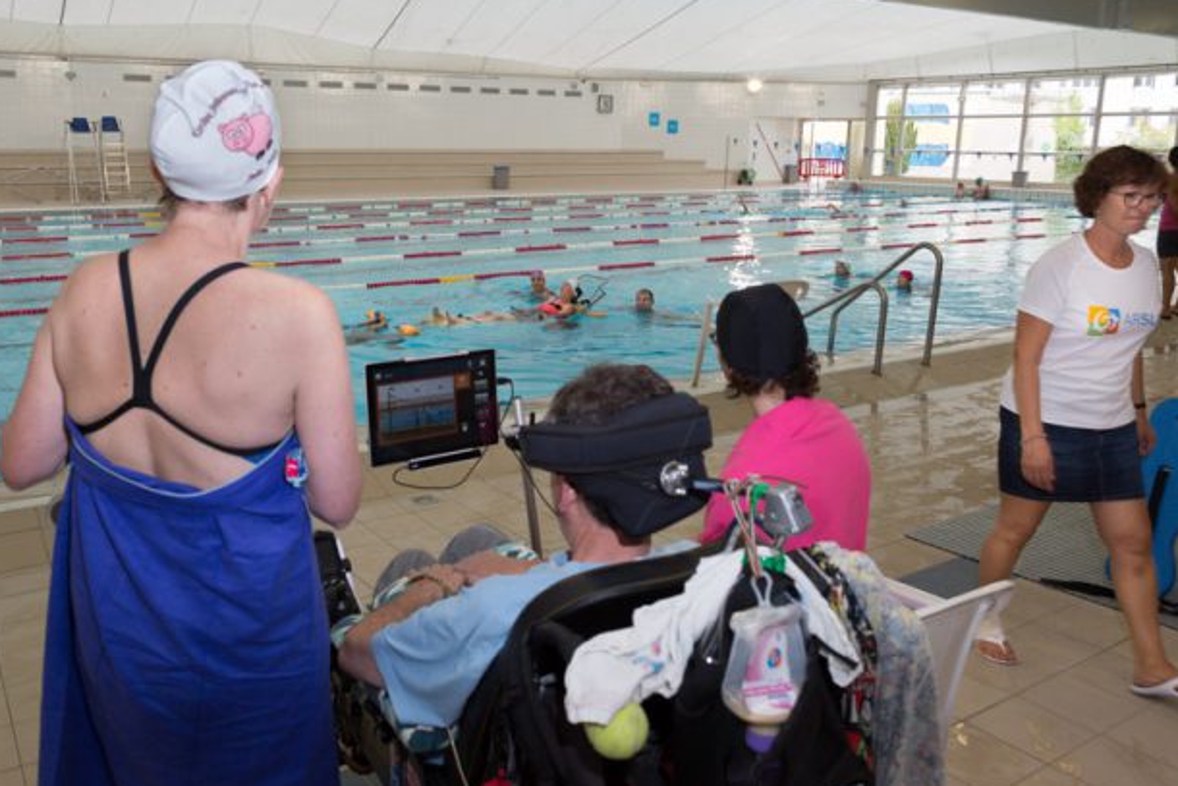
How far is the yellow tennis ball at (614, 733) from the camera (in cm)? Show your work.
Edges: (591, 747), (649, 719)
Actual size: about 7.5 cm
Size in pixels = sqrt((649 - 591)^2 + (747 - 719)^2) = 64 px
Focal length: about 940 px
Distance = focal length * actual size / size in pixels = 940 * 7.5 / 64 = 110.2 cm
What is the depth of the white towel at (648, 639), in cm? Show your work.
Edges: (564, 697), (741, 573)
Actual size: about 25.6 cm
Size in pixels = sqrt((741 - 564)^2 + (697 - 573)^2) = 216 px
Distance = focal length * actual size / size in pixels = 940 * 25.6 / 216 = 111.4 cm
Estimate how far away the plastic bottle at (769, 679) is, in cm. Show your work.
Edges: (776, 605), (755, 752)
Actual size: about 17.1 cm
Size in pixels = sqrt((776 - 755)^2 + (752 - 605)^2) = 148 px
Distance = focal length * actual size / size in pixels = 940 * 17.1 / 148 = 108.6 cm
